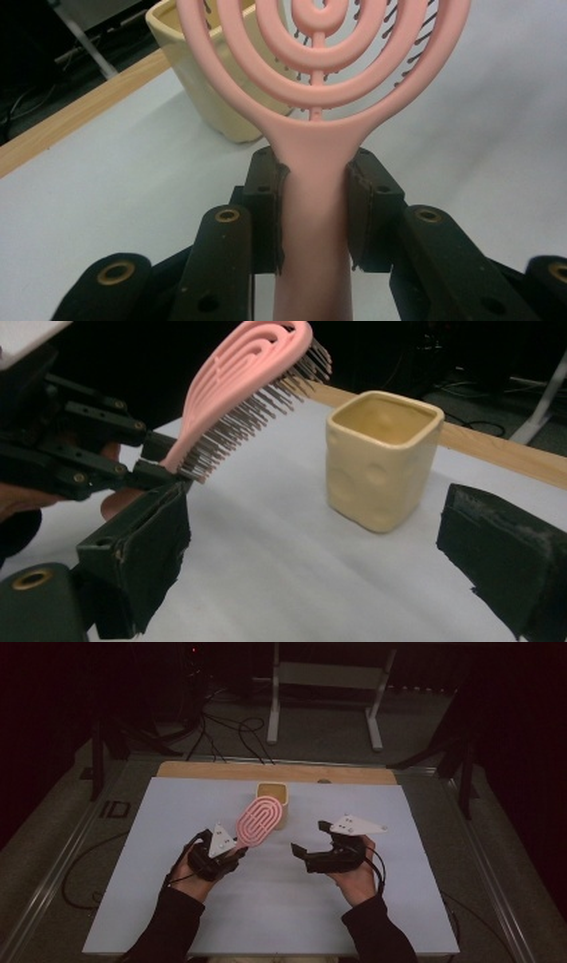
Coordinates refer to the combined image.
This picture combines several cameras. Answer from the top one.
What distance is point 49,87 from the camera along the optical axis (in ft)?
5.149

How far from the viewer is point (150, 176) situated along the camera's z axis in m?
0.270

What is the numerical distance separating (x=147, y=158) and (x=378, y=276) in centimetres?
23.1

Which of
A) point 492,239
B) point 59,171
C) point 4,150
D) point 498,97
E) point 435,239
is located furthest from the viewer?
point 4,150

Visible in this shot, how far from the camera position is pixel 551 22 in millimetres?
293

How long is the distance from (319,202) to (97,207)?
0.837 ft

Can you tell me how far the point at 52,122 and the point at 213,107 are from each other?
28.9 cm

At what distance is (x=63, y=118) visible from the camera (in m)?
0.383

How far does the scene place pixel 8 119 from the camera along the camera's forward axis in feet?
4.990

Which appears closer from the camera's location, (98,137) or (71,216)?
(71,216)

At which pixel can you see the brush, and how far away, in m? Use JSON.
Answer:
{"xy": [315, 81], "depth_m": 0.072}

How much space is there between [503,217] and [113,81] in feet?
1.535

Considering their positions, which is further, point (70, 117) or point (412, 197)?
point (70, 117)

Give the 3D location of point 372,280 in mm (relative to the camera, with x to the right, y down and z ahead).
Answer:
(57, 77, 186)

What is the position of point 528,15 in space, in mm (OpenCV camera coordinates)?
(259, -154, 305)

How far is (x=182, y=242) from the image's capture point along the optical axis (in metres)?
0.225

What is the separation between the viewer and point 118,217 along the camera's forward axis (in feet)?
0.821

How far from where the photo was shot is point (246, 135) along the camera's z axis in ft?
0.845
